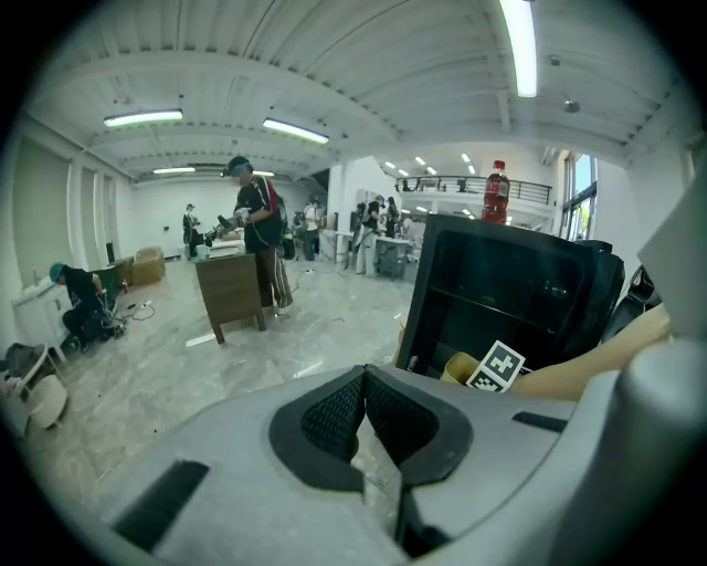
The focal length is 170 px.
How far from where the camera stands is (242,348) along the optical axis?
47.00 inches

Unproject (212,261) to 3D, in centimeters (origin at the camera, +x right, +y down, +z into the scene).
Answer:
(-106.2, -15.8, 100.2)

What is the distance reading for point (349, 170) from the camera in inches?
139.40

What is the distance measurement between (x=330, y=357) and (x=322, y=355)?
7.5cm

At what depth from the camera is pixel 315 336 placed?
149.3 cm

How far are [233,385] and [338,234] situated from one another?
3.53m

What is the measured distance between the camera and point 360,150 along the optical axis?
3085 mm

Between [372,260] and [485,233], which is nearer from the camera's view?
[485,233]

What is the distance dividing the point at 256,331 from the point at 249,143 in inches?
158.18

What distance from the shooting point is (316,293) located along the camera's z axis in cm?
238.5

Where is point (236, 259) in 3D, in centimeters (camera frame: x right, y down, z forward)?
(-93.3, -18.4, 113.2)

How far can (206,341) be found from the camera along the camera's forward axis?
1.17m

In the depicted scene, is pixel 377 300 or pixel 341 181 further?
pixel 341 181

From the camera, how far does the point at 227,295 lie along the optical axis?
114.9 cm

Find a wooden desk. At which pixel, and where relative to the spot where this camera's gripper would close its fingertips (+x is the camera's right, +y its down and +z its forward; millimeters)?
[232, 289], offset (-1012, -3, 1058)

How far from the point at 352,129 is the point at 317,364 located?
3669 millimetres

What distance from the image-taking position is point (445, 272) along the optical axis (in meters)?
0.43

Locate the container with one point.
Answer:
[460,365]

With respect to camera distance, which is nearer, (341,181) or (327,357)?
(327,357)
